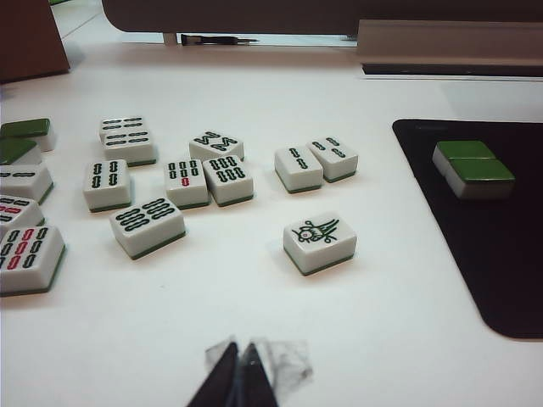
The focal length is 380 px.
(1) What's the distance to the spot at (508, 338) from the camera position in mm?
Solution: 231
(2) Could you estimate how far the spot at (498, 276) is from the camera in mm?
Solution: 267
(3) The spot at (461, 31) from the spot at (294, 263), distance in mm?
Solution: 554
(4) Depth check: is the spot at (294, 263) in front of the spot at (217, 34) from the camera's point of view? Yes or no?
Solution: yes
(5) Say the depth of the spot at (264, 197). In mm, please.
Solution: 337
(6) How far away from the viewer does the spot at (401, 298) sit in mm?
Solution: 253
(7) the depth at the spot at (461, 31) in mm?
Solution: 626
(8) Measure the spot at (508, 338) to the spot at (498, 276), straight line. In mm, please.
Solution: 49
